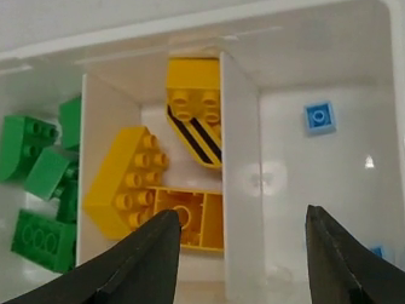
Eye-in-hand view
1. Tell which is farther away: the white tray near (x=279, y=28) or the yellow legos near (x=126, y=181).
yellow legos
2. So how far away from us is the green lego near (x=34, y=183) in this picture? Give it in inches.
12
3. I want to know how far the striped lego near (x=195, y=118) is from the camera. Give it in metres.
0.28
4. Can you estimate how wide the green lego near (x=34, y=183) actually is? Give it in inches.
1
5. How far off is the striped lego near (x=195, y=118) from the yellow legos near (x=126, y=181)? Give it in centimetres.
5
